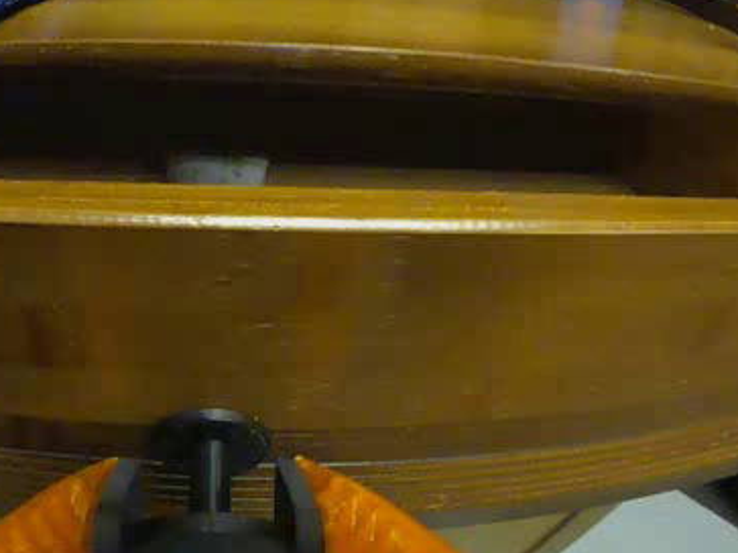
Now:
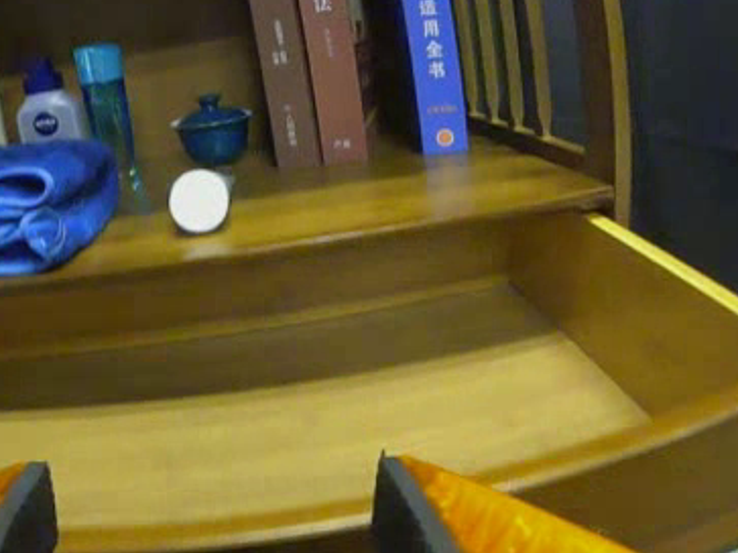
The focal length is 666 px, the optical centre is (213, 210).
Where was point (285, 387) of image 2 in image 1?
hidden
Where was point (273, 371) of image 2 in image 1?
hidden
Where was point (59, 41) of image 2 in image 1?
out of view
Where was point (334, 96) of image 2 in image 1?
out of view
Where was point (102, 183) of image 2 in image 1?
out of view
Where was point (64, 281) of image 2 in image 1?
out of view
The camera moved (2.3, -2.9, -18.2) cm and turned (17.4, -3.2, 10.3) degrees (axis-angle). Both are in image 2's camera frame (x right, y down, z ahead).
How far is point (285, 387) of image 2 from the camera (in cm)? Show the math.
Same point in image 1: hidden, so can't triangulate
Depth by eye ≈ 41.8 cm
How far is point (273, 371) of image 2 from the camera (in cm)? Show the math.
Same point in image 1: hidden, so can't triangulate
Depth by eye ≈ 44.3 cm
